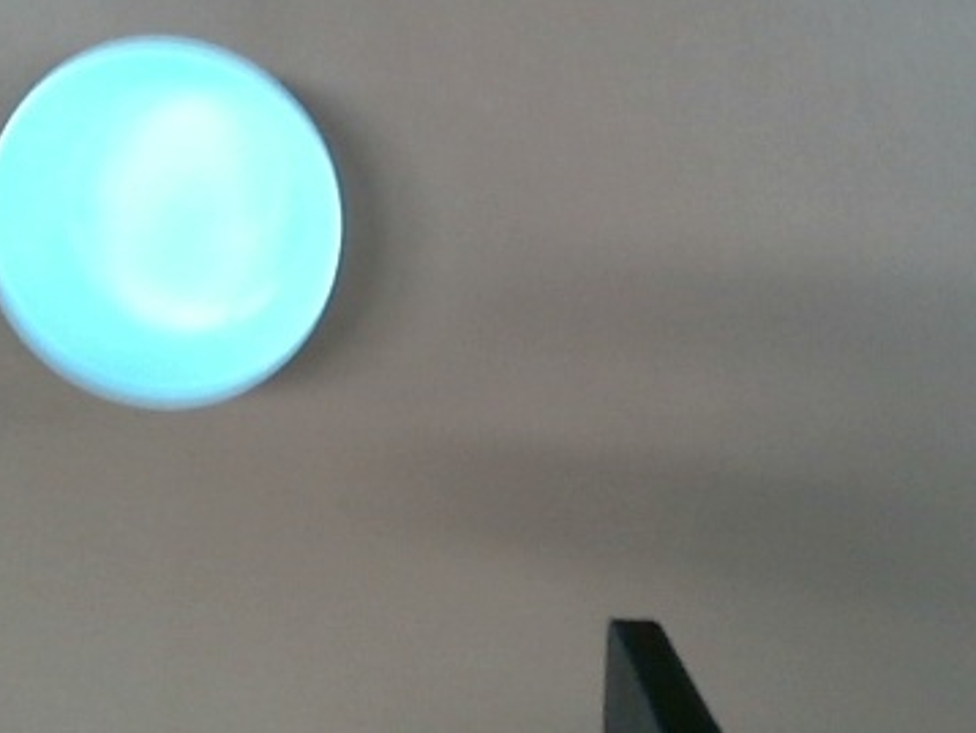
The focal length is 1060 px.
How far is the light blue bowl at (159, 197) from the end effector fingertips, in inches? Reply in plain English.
The Euclidean distance from the gripper fingertips to the light blue bowl at (159, 197) is 9.7 in.
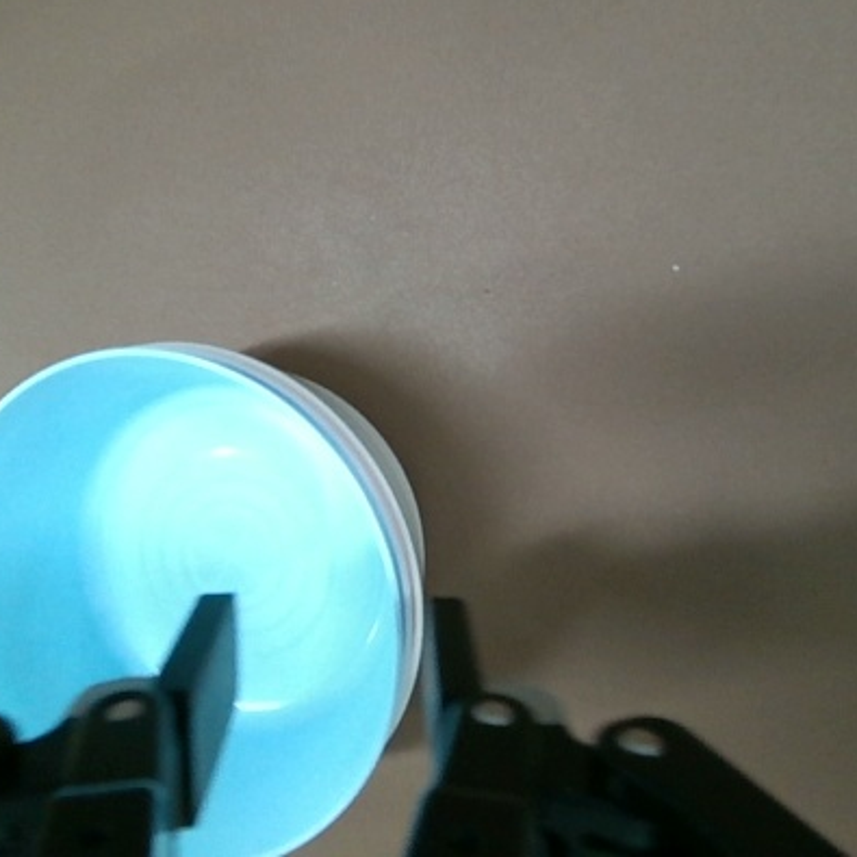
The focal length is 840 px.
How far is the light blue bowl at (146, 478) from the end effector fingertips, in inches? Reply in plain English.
The Euclidean distance from the gripper fingertips to the light blue bowl at (146, 478) is 3.6 in.
